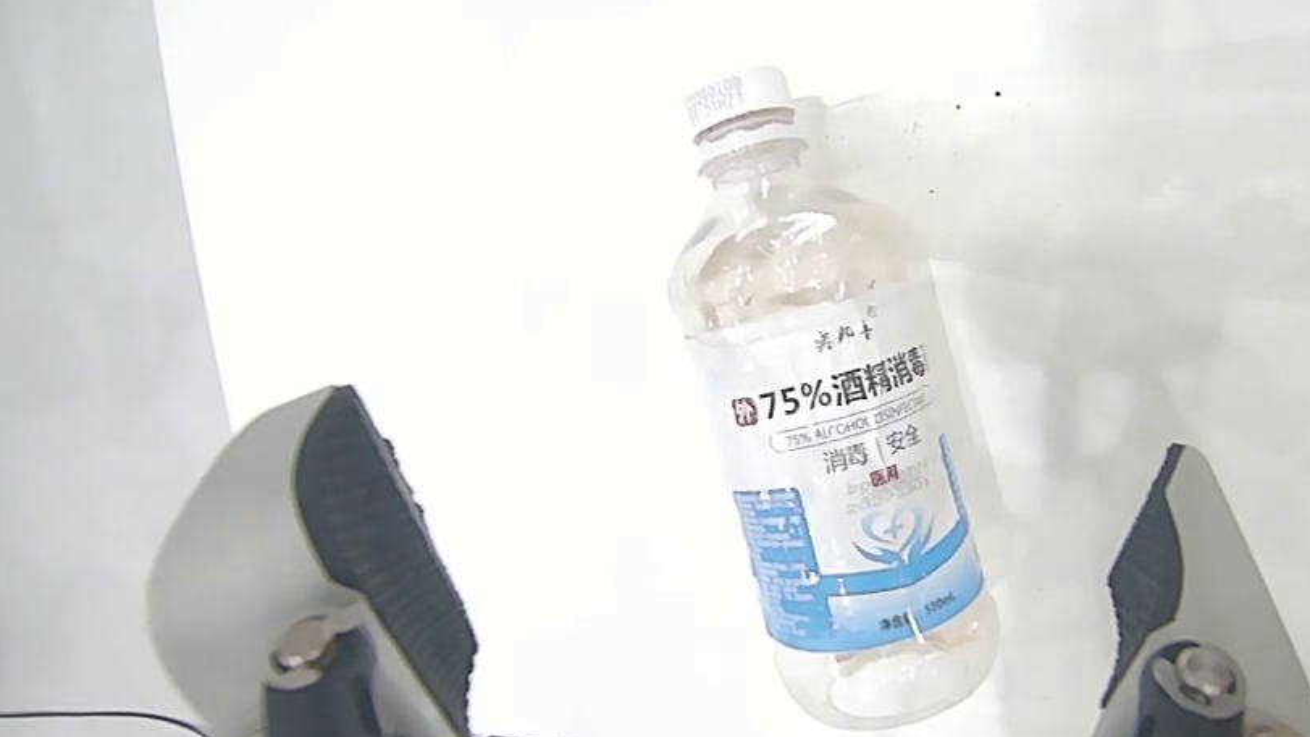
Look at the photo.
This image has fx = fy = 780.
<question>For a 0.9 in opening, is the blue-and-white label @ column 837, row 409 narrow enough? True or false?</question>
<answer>False.</answer>
